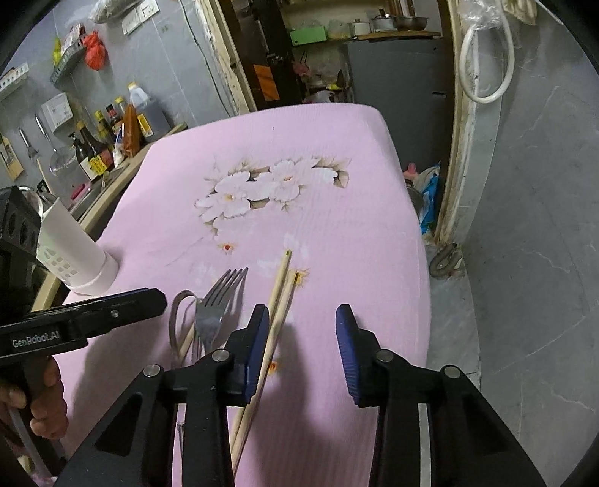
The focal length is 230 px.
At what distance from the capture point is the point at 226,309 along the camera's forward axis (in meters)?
0.151

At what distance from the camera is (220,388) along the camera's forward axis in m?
0.063

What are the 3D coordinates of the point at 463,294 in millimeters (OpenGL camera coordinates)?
(693, -210, -789)

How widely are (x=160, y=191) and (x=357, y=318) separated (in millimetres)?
361

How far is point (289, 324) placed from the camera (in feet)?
0.459

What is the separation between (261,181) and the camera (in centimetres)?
27.1

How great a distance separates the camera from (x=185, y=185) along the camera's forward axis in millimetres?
320

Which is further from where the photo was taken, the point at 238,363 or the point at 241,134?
the point at 241,134

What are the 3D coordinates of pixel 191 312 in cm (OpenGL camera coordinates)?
(-8.4, -5.3, -16.2)

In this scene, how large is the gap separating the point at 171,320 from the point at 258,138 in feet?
1.008

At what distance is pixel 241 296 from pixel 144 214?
262mm

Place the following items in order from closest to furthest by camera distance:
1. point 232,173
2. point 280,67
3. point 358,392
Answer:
point 358,392 < point 232,173 < point 280,67

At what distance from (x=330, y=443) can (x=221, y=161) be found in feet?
1.218

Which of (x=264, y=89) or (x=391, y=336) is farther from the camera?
(x=264, y=89)

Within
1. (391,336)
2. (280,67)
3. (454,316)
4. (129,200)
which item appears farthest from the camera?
(280,67)

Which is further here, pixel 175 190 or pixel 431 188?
pixel 431 188

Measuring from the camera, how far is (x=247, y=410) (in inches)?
4.22

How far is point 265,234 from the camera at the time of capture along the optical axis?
0.199 m

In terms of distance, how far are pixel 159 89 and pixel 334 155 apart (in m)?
0.764

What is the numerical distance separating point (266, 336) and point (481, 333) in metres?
0.941

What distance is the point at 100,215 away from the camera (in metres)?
0.415

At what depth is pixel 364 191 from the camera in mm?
209

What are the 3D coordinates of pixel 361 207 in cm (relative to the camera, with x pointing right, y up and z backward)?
(5.4, 3.1, -19.6)
